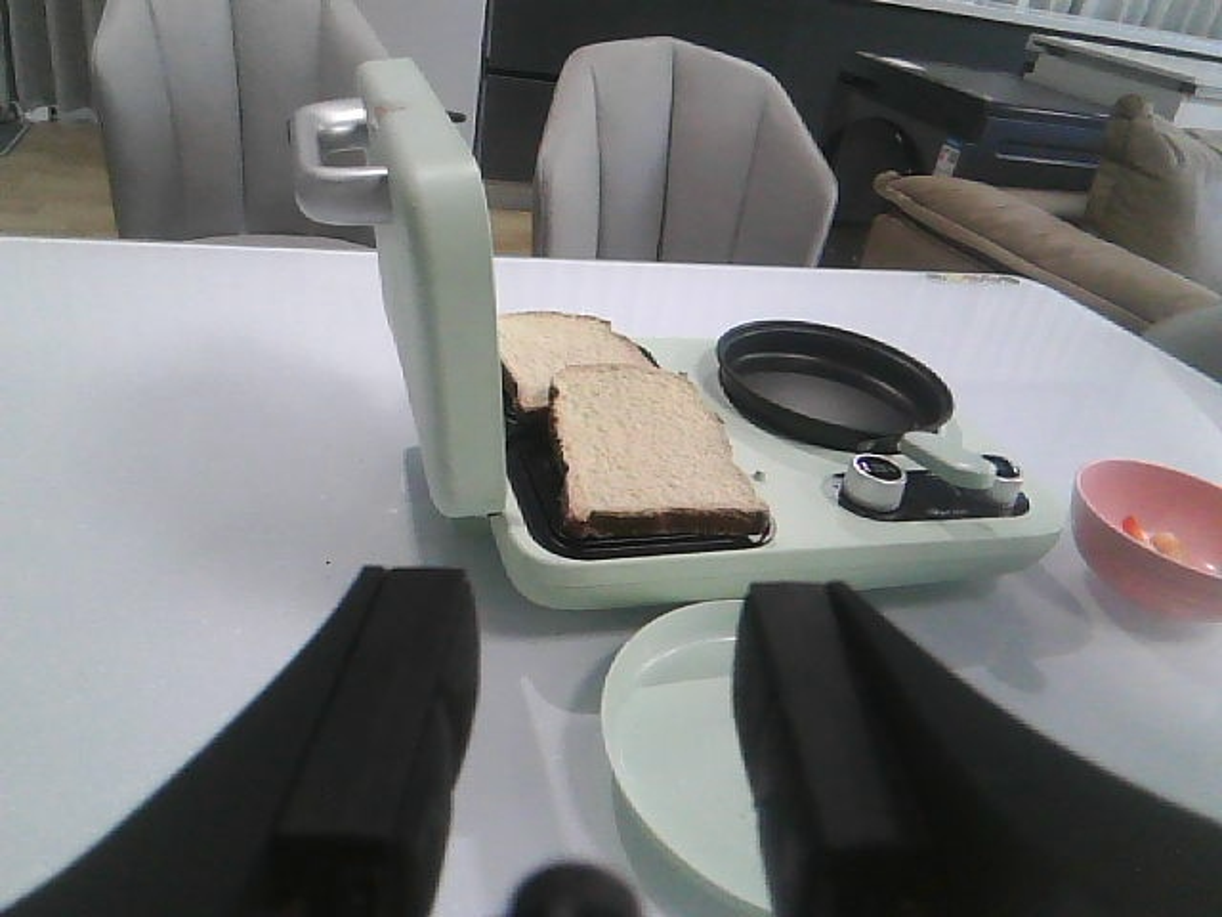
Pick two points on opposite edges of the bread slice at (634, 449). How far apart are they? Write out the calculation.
Real size ~ 9.9 cm
Opposite edges: (558, 451), (730, 448)
Apparent size = sqrt((730 - 558)**2 + (451 - 448)**2) = 172 px
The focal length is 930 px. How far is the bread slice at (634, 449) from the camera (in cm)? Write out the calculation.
Distance = focal length * real size / apparent size = 930 * 9.9 / 172 = 53.5 cm
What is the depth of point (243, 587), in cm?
48.4
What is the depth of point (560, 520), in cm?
47.7
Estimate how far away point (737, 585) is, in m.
0.493
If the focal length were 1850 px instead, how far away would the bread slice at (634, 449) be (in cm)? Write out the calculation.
Distance = focal length * real size / apparent size = 1850 * 9.9 / 172 = 106.5 cm
